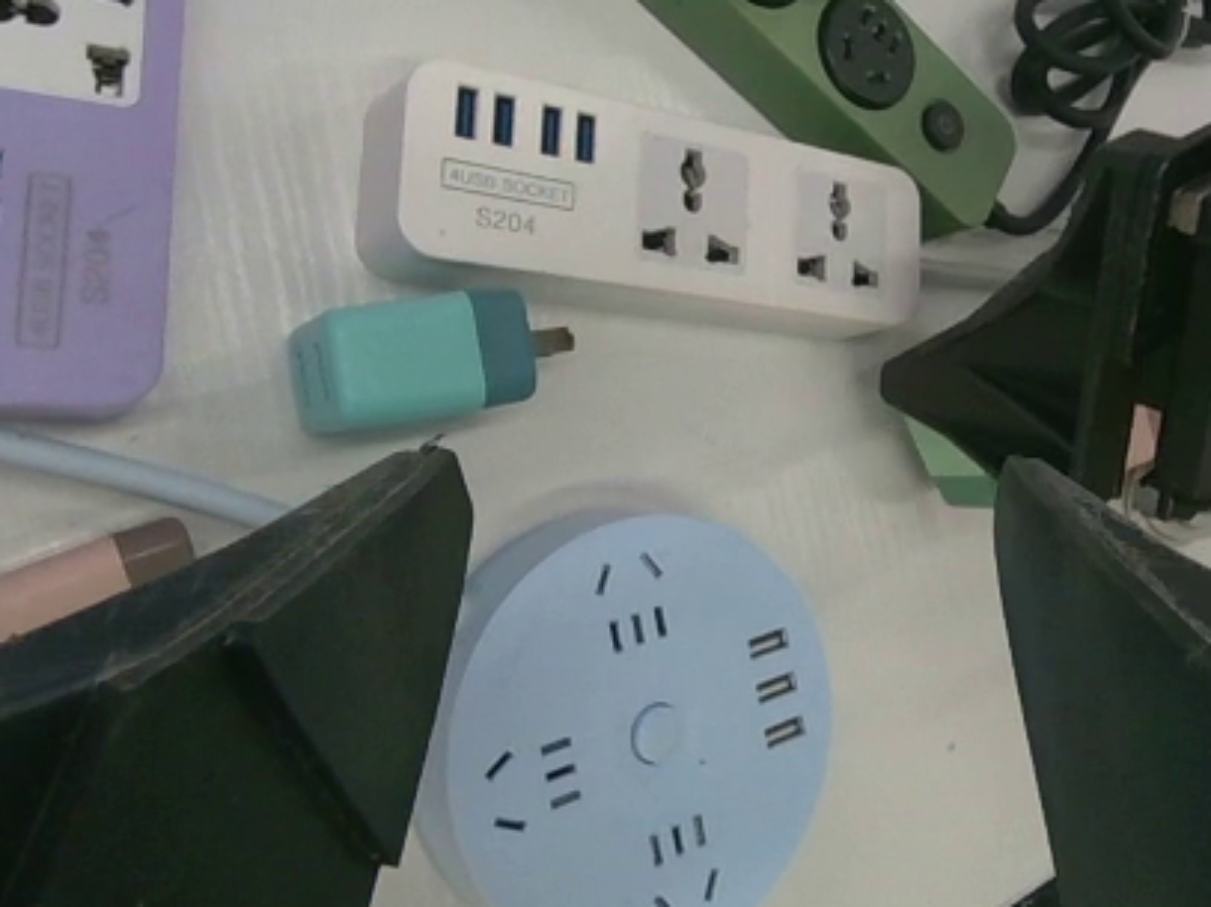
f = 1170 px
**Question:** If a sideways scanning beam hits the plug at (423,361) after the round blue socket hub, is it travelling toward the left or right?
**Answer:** left

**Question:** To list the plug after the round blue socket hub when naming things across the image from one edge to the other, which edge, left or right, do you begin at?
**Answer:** right

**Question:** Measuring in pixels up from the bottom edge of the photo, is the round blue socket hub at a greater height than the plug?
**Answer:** no

